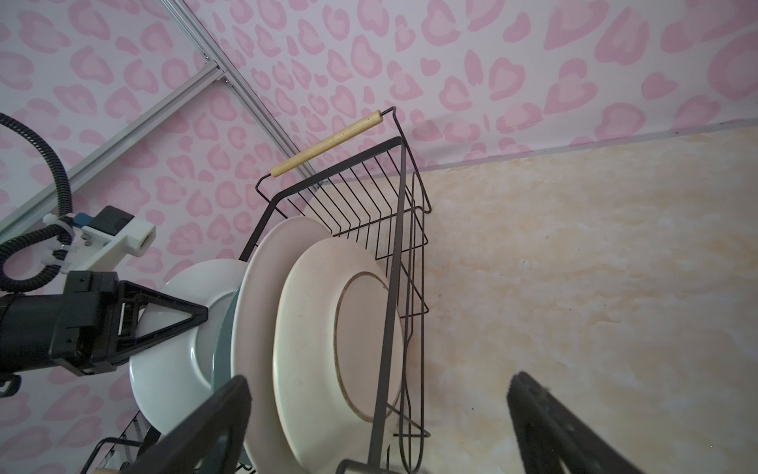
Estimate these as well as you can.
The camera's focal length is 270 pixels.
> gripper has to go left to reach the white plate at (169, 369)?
yes
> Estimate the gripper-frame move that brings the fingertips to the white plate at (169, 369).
left: 21.1 centimetres, down: 14.8 centimetres and forward: 12.8 centimetres
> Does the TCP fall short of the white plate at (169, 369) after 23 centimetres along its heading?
no
